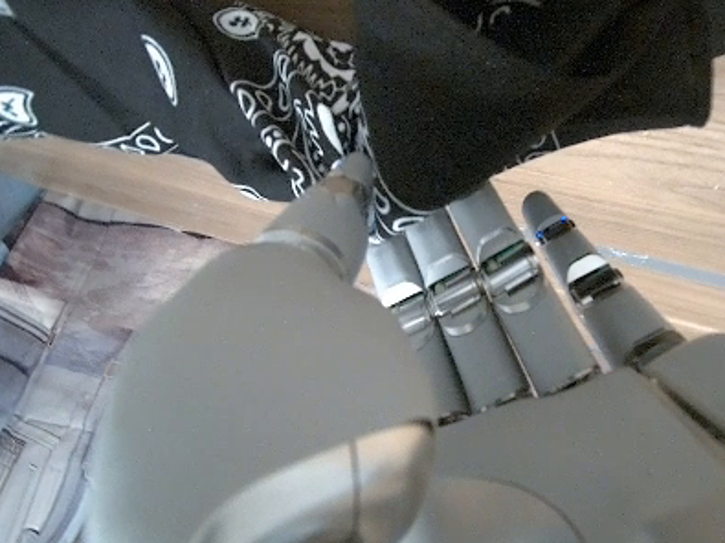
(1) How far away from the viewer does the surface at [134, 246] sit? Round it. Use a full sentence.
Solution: The surface at [134, 246] has a depth from the camera of 80 centimeters.
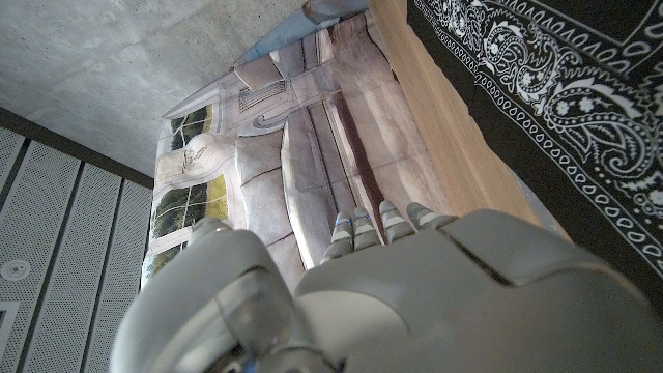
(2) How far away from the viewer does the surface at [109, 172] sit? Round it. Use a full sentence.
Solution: The surface at [109, 172] has a depth from the camera of 131 centimeters.
